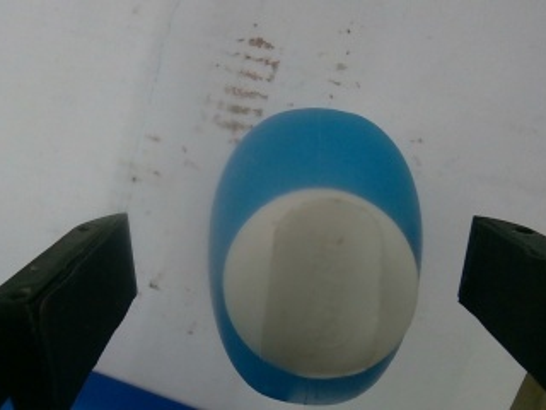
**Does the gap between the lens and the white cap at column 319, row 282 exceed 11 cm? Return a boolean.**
false

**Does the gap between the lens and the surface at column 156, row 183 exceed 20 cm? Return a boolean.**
true

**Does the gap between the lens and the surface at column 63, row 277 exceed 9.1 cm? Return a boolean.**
false

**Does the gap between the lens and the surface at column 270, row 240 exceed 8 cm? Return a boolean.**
false

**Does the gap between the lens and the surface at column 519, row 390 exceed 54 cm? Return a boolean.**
false

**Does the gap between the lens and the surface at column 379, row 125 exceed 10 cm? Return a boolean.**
true

